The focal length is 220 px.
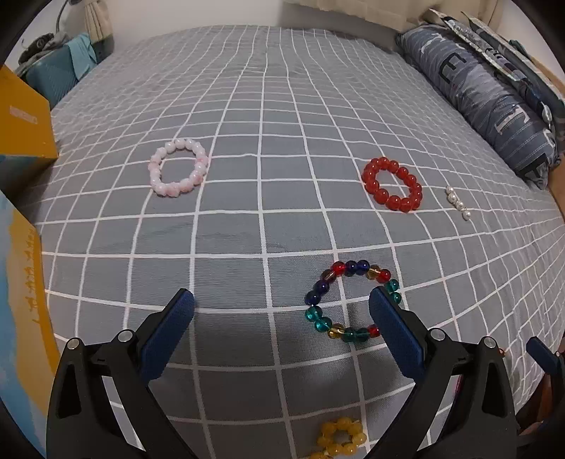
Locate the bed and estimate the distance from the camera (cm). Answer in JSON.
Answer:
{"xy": [268, 106], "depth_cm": 27.7}

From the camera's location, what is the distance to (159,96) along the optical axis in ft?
0.97

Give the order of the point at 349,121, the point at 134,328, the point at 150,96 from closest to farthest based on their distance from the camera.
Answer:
the point at 134,328 → the point at 349,121 → the point at 150,96

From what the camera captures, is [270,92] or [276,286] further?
[270,92]

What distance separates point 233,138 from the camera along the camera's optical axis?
0.722 feet

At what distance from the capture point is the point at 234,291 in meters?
0.13

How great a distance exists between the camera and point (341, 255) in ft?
0.50

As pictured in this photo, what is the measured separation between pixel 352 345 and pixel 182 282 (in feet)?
0.39

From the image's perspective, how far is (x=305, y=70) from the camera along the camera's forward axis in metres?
0.42

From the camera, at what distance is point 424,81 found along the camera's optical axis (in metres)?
0.59

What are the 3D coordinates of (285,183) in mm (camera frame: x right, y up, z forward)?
(4, 43, 186)

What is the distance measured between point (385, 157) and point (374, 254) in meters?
0.13

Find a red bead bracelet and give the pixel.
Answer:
(393, 184)

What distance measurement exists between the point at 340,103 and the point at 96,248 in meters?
0.39

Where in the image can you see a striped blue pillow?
(487, 99)

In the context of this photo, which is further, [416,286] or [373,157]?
[373,157]

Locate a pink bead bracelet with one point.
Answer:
(178, 167)

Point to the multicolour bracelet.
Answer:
(348, 300)

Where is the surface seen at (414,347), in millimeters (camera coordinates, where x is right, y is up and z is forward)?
(50, -43, 61)

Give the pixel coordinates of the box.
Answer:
[25, 117]

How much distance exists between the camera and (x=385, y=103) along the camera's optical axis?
1.209ft

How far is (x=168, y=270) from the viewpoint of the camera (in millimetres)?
132

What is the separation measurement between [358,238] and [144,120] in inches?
12.70
